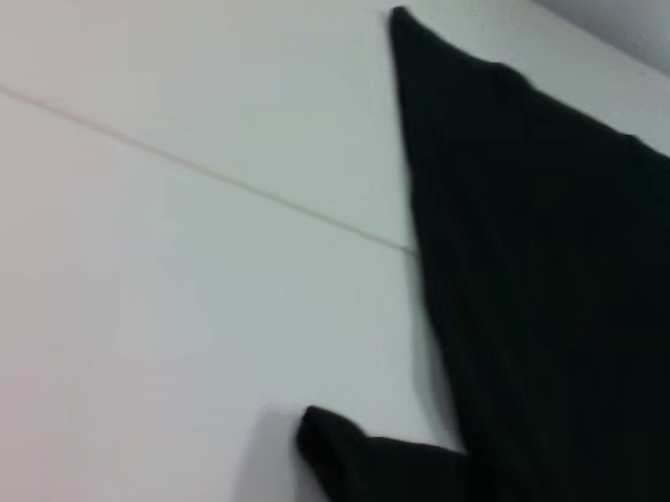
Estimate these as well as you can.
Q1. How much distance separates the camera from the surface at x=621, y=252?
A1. Around 0.496 meters.

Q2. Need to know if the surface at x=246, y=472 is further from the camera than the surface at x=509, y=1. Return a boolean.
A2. false

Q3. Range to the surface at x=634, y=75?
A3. Estimated at 0.838 meters.

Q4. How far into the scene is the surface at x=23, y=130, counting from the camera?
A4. Roughly 0.309 meters.

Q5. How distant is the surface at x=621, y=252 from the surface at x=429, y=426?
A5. 0.256 meters

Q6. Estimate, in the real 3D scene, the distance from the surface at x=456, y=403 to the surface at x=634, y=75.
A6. About 0.644 meters apart.

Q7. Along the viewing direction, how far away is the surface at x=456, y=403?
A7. Estimated at 0.317 meters.

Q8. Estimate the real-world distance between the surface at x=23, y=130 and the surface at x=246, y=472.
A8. Best guess: 0.165 meters.

